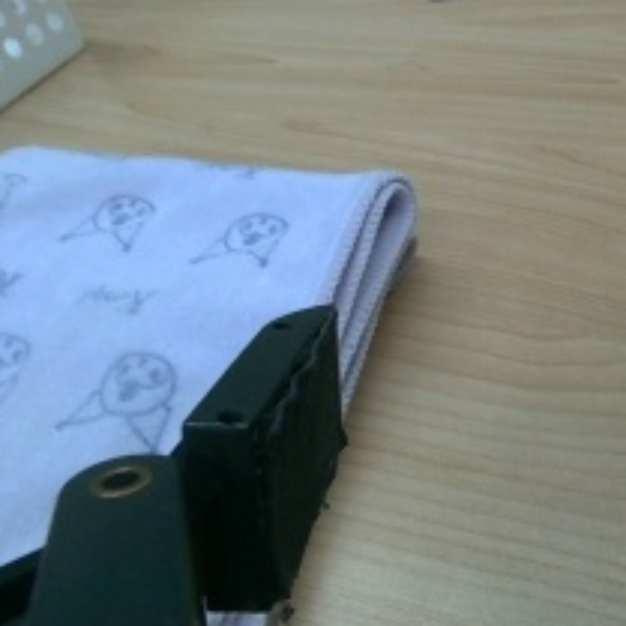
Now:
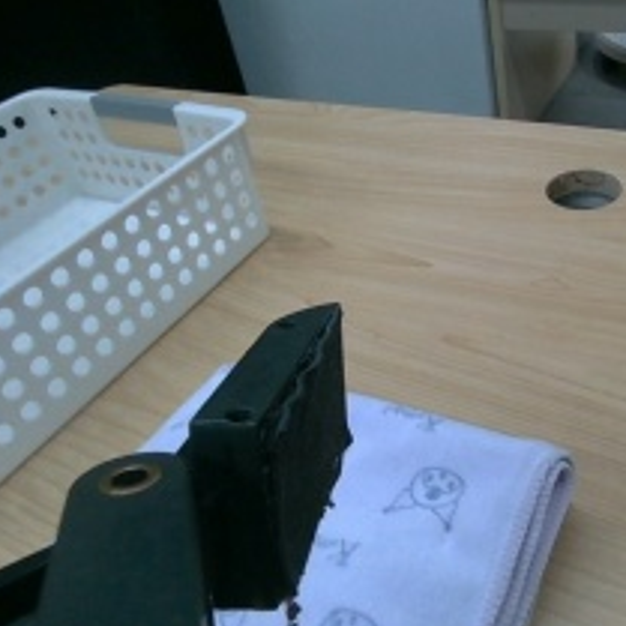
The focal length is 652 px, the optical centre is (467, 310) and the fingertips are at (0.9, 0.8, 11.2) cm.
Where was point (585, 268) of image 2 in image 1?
[446, 50]
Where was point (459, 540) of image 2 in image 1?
[276, 272]
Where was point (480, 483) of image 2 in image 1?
[304, 219]
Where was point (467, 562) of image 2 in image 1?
[284, 291]
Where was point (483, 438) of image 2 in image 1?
[309, 177]
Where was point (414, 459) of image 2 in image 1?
[230, 209]
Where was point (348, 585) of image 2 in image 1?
[139, 329]
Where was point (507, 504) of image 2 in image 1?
[332, 229]
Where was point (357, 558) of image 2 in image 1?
[152, 304]
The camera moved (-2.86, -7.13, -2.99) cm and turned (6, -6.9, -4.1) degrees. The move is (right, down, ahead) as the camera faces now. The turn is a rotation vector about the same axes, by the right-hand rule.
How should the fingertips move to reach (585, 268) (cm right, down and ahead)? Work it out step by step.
Same point in image 1: (446, 50)
Lens distortion: small
Corrected for the turn = (446, 50) rotated by (-6, 6.9, 4.1) degrees = (540, 127)
Shift in y = 127 - 268 = -141 px
Pixels from centre = 127 - 310 = -183 px
Depth = (focal length * move down - pixels from centre * move ahead) / shift = (652 * (-7.13) - (-183) * (-2.99)) / (-141) = (-4648.76 - 547.17) / (-141) = -5195.93 / (-141) = 36.9 cm
Right of the camera = (x - centre x) * depth / focal length = (585 - 467) * 36.9 / 652 = 6.7 cm
Down from the camera = (y - centre y) * depth / focal length = (268 - 310) * 36.9 / 652 = -2.4 cm
Offset = (right, down, depth) - fingertips = (6.7, -2.4, 36.9) - (0.9, 0.8, 11.2) = (5.8, -3.2, 25.7) cm
Between the fingers? no
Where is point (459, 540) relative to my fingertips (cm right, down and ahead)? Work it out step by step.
Same point in image 1: (276, 272)
Lens distortion: small
Corrected for the turn = (276, 272) rotated by (-6, 6.9, 4.1) degrees = (360, 330)
Shift in y = 330 - 540 = -210 px
Pixels from centre = 330 - 310 = 20 px
Depth = (focal length * move down - pixels from centre * move ahead) / shift = (652 * (-7.13) - 20 * (-2.99)) / (-210) = (-4648.76 - (-59.8)) / (-210) = -4588.96 / (-210) = 21.9 cm
Right of the camera = (x - centre x) * depth / focal length = (459 - 467) * 21.9 / 652 = -0.3 cm
Down from the camera = (y - centre y) * depth / focal length = (540 - 310) * 21.9 / 652 = 7.7 cm
Offset = (right, down, depth) - fingertips = (-0.3, 7.7, 21.9) - (0.9, 0.8, 11.2) = (-1.2, 6.9, 10.7) cm
Between the fingers? no
